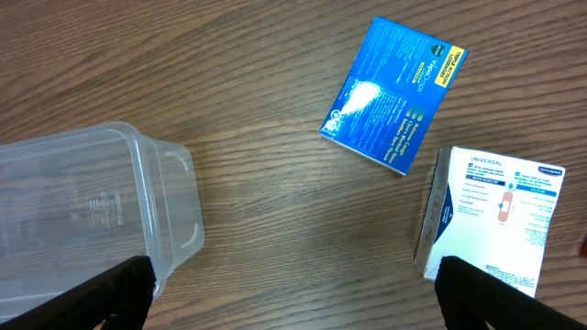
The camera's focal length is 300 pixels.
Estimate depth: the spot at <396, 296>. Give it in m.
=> Roughly 0.275m from the viewpoint.
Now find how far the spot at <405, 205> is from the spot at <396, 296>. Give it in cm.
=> About 8.5cm.
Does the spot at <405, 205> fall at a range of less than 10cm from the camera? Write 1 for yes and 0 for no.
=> 0
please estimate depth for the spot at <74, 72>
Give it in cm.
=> The camera is 33.0cm from the spot at <74, 72>.
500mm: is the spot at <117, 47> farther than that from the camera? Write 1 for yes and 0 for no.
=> 0
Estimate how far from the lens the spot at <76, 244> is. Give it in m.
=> 0.330m.
